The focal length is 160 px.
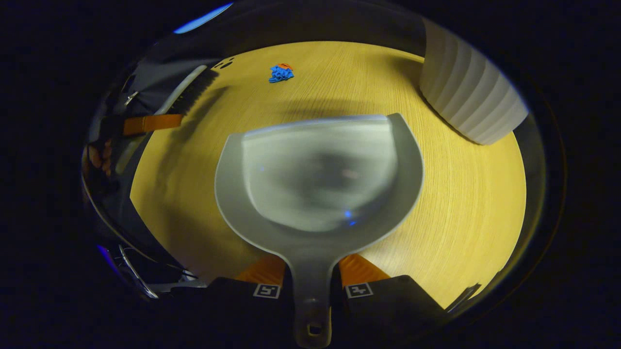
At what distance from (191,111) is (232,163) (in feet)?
0.935

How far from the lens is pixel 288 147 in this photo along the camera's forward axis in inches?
6.37

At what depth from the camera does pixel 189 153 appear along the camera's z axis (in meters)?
0.207

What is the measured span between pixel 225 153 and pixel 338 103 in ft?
0.518

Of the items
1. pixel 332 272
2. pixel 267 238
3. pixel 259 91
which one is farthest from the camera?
pixel 259 91

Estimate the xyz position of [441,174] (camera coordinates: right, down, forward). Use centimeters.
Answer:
(14.7, -0.5, 12.9)

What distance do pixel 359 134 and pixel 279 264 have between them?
0.154 meters

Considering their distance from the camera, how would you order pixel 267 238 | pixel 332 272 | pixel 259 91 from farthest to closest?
pixel 259 91, pixel 267 238, pixel 332 272

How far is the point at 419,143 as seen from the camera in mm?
146

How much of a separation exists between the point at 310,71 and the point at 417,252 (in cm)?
33.9

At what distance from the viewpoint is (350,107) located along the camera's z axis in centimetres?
17.6

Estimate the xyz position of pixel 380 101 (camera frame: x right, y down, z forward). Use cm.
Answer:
(9.4, -11.9, 17.2)

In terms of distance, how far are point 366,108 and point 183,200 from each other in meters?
0.307

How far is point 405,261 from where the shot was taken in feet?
0.373

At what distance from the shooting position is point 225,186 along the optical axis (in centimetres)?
14.2

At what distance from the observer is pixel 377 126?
5.74 inches

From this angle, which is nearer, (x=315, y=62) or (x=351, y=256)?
(x=351, y=256)

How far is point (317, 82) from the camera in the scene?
20.2 centimetres

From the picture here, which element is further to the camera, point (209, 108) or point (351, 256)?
point (209, 108)

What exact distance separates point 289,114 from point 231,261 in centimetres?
22.4

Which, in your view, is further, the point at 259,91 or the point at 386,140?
the point at 259,91

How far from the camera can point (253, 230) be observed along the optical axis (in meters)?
0.126

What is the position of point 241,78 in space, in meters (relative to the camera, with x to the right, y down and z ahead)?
(-0.158, -0.255, 0.254)
